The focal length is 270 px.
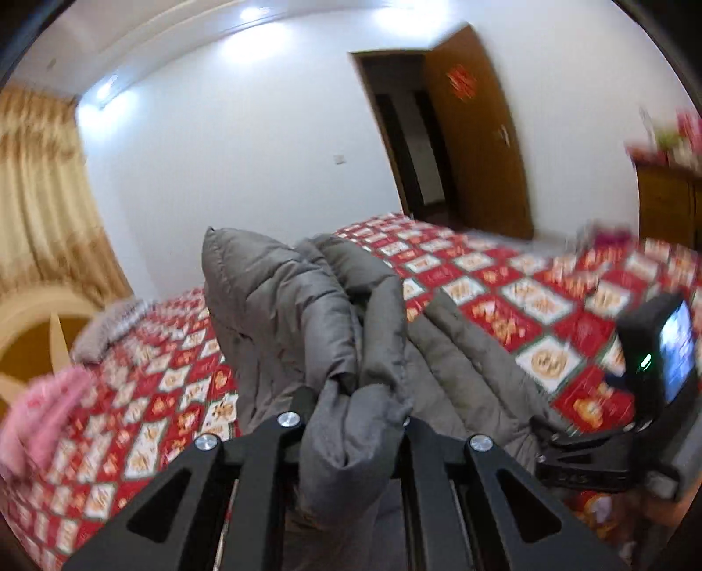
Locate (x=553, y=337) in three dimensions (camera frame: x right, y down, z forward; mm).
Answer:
(295, 51, 293)

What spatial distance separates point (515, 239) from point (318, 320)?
2709 mm

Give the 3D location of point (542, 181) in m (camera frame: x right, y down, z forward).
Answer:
(1.616, -0.967, 1.580)

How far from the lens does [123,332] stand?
101.2cm

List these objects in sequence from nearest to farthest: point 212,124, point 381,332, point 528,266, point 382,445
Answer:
1. point 382,445
2. point 381,332
3. point 528,266
4. point 212,124

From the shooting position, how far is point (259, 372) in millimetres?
158

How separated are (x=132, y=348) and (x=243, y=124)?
77.29 inches

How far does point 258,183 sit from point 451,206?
3033 mm

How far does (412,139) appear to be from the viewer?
3608 mm

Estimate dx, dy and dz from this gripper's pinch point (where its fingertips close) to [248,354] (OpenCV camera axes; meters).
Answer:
(-0.061, 0.000, 0.036)

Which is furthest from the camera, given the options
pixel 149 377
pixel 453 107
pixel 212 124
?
pixel 453 107

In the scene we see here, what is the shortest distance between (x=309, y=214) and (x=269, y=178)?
0.473 meters

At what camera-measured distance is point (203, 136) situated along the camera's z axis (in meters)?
1.776

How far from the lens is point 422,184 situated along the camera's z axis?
389.6cm

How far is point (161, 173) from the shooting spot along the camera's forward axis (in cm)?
179.6

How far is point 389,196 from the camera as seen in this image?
2316mm

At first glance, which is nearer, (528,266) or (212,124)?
(528,266)

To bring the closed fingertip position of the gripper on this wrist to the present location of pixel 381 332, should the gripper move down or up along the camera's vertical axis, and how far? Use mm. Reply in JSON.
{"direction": "up", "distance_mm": 22}

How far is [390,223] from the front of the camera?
46.05 inches

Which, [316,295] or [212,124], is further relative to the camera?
[212,124]

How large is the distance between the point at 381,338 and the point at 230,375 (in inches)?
17.93

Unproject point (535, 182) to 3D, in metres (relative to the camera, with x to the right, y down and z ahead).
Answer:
(1.599, -0.989, 1.661)

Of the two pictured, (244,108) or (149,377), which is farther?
(244,108)

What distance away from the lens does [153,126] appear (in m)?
1.594

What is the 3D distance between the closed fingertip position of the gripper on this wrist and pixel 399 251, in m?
0.708

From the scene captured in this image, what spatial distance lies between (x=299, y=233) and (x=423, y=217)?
2317mm

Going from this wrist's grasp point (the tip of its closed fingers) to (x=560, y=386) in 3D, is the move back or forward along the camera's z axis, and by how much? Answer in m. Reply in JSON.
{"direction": "forward", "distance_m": 0.097}
